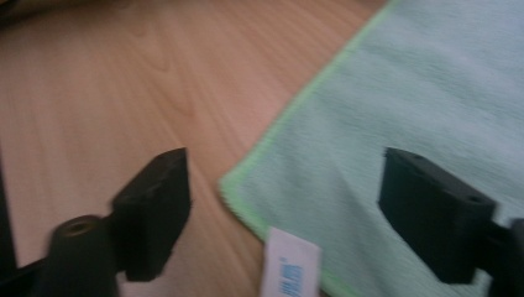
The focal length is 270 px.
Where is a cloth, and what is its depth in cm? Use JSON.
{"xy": [401, 105], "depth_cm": 14.6}
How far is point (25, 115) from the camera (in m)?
0.16
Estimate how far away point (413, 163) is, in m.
0.08
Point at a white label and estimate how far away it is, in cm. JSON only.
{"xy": [287, 260], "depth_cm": 11.3}
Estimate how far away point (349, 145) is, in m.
0.14
